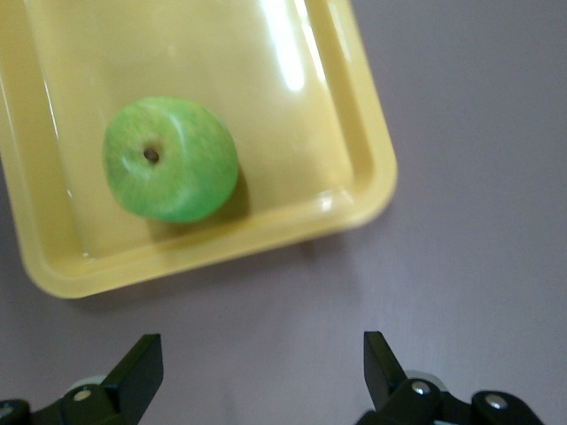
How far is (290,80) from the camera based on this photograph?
25.6 centimetres

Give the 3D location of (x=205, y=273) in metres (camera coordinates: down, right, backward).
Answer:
(0.044, -0.059, -0.256)

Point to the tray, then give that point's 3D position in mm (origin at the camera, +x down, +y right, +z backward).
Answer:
(293, 105), at (-80, 6, -254)

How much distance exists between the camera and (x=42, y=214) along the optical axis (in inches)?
9.50

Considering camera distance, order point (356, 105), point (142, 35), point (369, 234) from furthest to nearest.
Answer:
point (142, 35) > point (369, 234) > point (356, 105)

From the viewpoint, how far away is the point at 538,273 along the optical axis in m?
0.237

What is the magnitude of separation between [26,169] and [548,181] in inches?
14.56

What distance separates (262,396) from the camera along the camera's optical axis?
249 millimetres

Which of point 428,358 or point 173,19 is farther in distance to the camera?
point 173,19

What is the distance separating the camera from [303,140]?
0.252 m

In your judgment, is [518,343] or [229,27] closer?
[518,343]

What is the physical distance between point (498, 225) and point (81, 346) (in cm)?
32.2

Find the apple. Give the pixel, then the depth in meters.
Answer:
(170, 158), 0.186 meters

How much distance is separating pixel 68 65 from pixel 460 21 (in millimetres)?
304

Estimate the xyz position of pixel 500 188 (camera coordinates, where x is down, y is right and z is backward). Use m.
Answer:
(-0.018, 0.153, -0.242)

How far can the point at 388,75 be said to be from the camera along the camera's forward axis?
25.2 centimetres

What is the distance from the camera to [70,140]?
26.7cm

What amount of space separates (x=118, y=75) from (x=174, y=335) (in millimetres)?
206

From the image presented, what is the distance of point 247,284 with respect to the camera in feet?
0.831
